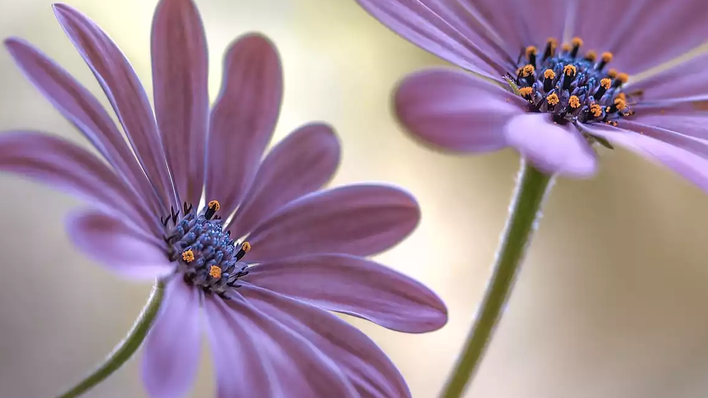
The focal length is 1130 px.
Could you estimate how far the flower disc florets at [571, 84] is from the camera? Use m.
0.120m.
What's the camera's distance to the daisy with visible stem at [222, 235]? Use m.
0.113m.
